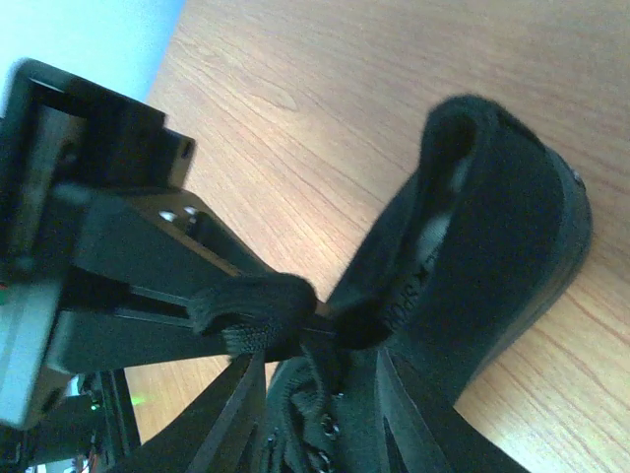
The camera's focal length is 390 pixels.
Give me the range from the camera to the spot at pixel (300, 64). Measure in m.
0.275 m
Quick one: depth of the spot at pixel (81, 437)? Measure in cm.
39.2 cm
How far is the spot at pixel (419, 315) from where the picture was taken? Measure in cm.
11.0 cm
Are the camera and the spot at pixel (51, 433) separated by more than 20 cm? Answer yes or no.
Yes
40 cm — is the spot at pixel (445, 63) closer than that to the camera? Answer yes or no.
Yes
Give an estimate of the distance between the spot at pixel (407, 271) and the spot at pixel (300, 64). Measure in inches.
7.5 in
